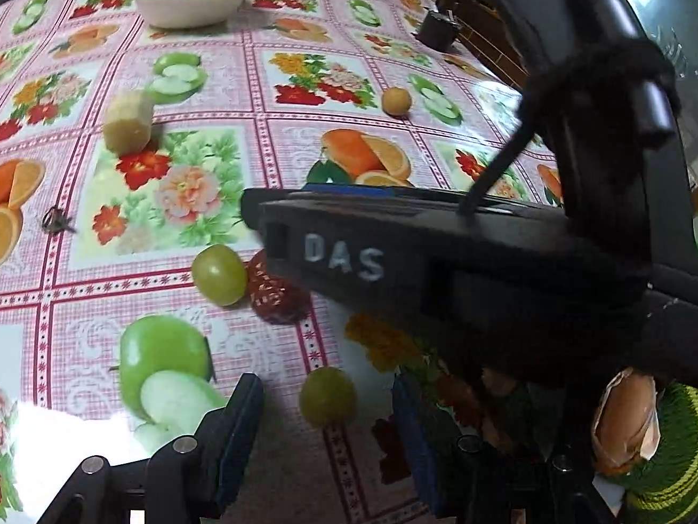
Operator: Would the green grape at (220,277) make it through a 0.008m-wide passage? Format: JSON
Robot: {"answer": false}
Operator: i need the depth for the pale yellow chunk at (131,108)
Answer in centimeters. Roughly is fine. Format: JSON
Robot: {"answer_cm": 14}
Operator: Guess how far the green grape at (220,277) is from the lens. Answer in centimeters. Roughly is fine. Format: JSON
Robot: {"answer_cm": 12}
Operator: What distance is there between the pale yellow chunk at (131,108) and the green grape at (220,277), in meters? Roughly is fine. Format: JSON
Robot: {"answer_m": 0.12}
